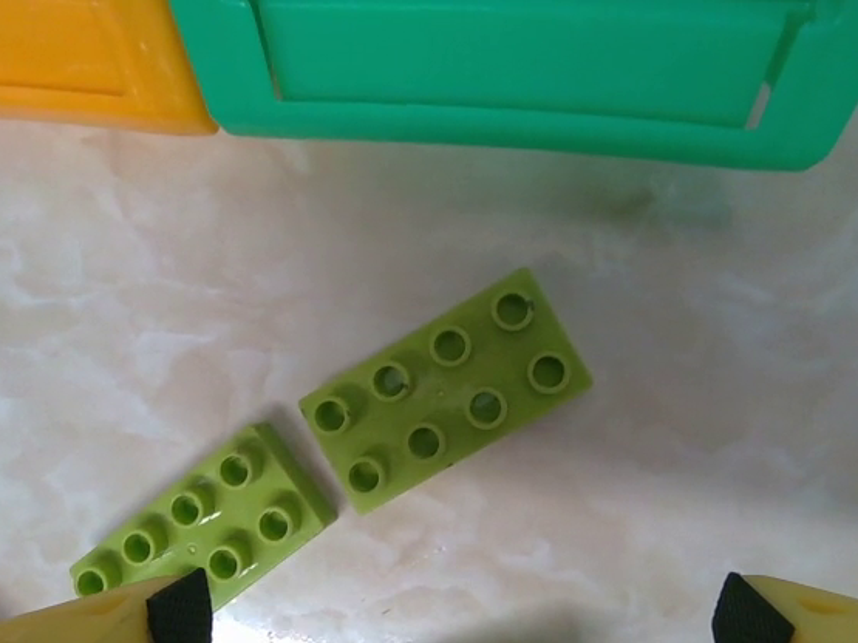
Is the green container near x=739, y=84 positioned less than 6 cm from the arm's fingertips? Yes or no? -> No
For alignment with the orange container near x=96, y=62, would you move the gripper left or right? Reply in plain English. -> Relative to the gripper, the orange container near x=96, y=62 is on the left.
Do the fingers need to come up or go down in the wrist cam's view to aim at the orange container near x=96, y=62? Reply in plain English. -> To face the orange container near x=96, y=62 head-on, the arm should shift in its camera frame up.
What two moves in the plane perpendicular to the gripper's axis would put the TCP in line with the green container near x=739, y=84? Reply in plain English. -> Aligning the claw with the green container near x=739, y=84 in the gripper's own frame takes 4.9 cm to the right and 7.3 cm up.
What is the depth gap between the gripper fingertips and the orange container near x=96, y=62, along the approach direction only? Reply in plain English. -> Ignoring sideways offset, the orange container near x=96, y=62 is ahead of the fingertips along the approach axis by 6.6 cm.
